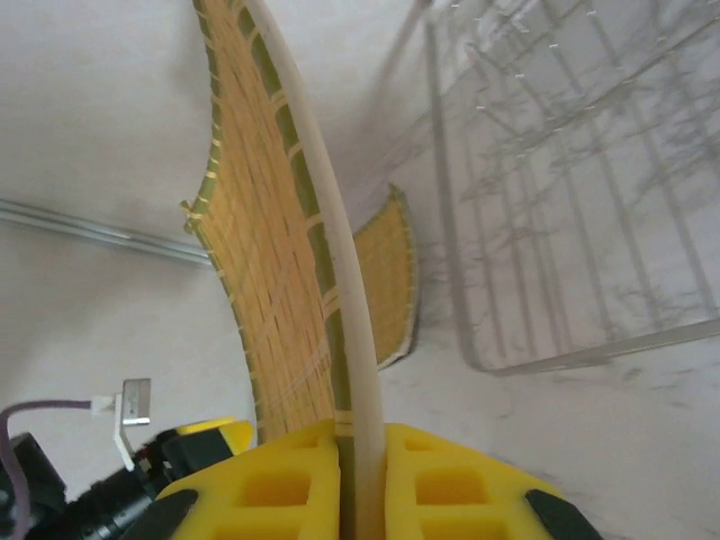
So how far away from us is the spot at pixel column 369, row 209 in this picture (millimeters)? about 682 mm
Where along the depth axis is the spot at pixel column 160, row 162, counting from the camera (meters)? about 0.681 m
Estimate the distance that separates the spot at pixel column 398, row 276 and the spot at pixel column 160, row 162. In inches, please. about 16.6 in
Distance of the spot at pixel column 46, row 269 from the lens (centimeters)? about 79.7 cm
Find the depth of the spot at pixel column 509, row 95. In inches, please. about 18.6 in
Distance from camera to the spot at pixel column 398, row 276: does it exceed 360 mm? yes
